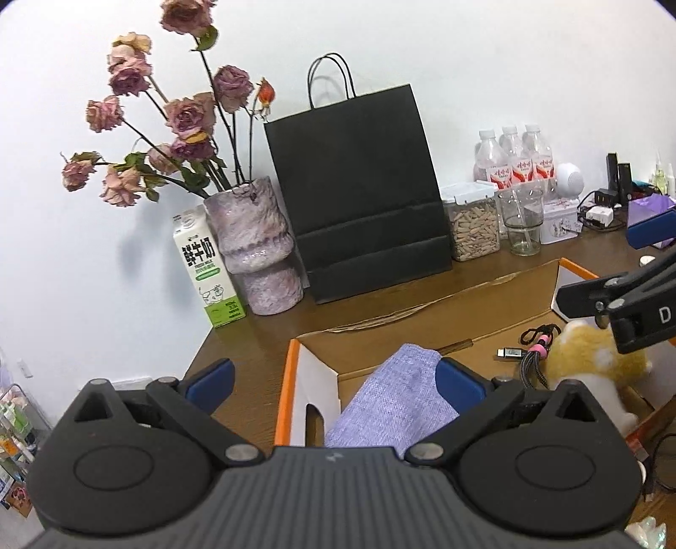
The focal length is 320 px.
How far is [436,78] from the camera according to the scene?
1.700 feet

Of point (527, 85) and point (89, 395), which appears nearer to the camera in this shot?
point (89, 395)

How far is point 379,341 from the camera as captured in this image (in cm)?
34.4

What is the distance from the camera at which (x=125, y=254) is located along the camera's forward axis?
2.155 feet

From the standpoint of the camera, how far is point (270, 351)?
1.557ft

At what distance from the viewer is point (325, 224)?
526 mm

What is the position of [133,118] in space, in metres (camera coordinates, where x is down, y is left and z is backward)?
(-0.369, 0.454, -0.530)

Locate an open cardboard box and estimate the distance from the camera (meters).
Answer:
(430, 325), 0.339 meters

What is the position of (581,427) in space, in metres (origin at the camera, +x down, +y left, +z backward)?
(0.036, -0.062, -0.055)

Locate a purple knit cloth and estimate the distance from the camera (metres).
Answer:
(397, 401), 0.254 metres

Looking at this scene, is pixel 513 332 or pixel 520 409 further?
pixel 513 332

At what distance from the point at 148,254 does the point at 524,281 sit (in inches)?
29.50

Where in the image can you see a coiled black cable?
[532,359]

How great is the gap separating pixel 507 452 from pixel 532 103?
761 millimetres

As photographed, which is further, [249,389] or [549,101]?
[549,101]

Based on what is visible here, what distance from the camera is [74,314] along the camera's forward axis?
0.72 meters

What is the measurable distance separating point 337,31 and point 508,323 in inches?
23.75

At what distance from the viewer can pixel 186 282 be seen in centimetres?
68.5

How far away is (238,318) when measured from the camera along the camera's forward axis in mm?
611

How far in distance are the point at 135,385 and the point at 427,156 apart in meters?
0.99
